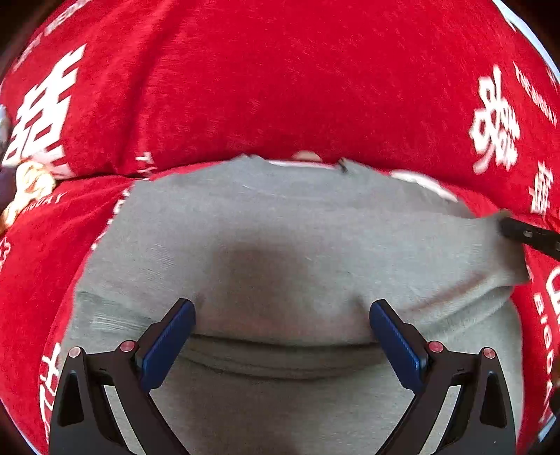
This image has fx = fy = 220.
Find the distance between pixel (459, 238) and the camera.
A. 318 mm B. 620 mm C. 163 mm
C.
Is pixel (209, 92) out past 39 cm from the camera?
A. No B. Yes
A.
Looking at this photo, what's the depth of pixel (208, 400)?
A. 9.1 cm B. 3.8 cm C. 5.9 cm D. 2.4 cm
A.
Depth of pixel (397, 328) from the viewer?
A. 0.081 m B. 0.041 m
A.
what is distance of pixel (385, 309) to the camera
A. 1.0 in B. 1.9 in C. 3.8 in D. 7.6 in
C.
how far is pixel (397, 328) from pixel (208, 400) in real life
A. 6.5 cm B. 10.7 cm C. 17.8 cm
B.
